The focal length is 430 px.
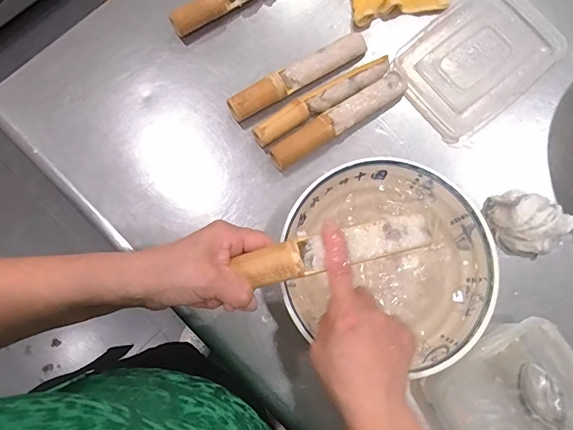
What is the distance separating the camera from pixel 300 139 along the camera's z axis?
51.7cm

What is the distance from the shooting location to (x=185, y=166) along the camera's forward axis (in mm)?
539

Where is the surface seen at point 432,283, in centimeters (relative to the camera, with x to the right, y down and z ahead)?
(16.0, 7.5, 46.9)

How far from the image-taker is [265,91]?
52.9 cm

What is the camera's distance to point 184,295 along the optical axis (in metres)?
0.327

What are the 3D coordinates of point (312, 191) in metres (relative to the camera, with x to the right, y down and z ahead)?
(0.026, -0.024, 0.436)

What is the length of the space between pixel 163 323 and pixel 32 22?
1128 millimetres

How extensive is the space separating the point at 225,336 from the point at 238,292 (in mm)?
184

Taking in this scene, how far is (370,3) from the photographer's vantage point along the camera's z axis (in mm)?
581

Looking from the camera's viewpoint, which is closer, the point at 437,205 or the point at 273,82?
the point at 437,205

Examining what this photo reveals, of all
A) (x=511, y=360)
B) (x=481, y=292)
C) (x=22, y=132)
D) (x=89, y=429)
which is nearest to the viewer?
(x=89, y=429)

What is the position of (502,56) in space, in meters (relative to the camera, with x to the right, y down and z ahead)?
(0.298, -0.219, 0.590)

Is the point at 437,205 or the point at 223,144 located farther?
the point at 223,144

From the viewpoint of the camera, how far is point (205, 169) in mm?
539

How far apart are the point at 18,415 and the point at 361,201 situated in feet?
1.180

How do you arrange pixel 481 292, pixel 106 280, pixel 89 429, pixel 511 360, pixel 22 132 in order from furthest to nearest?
pixel 22 132 → pixel 511 360 → pixel 481 292 → pixel 106 280 → pixel 89 429

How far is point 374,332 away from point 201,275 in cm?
14.0

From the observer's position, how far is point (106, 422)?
0.246m

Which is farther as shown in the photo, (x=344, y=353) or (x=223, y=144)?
(x=223, y=144)

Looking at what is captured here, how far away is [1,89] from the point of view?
0.565m

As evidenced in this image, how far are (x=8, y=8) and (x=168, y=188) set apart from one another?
1.271m

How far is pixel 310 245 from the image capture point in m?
0.372

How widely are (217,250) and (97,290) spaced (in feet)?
0.312
